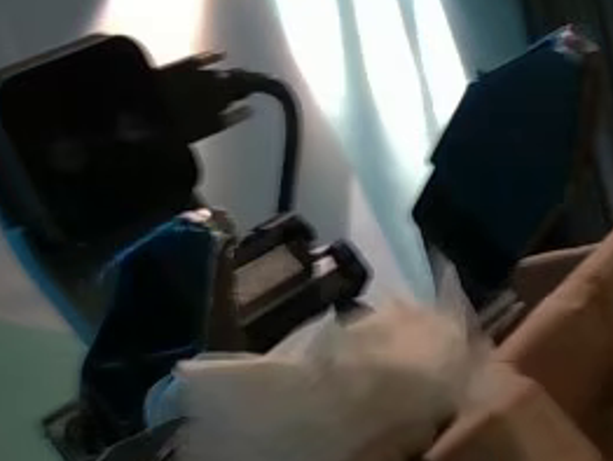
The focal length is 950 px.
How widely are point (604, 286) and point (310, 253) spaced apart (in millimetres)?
93

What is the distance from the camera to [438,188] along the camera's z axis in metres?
0.236

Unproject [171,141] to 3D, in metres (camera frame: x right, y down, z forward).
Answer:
(-0.031, -0.020, 0.230)

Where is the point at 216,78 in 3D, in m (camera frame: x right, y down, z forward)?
(-0.021, -0.037, 0.240)

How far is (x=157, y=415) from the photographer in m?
0.123

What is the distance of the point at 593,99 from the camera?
0.189 meters

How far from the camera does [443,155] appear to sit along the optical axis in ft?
0.763

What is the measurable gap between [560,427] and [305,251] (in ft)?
0.263

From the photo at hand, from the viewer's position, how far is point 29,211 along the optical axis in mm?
217

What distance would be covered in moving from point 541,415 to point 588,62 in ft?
0.295

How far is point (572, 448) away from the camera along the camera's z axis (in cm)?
23.2

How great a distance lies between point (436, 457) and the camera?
211mm

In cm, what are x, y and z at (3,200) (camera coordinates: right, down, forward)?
(-6.6, -0.6, 22.0)

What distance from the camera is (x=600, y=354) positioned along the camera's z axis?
275 millimetres

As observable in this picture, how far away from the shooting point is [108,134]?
223 mm
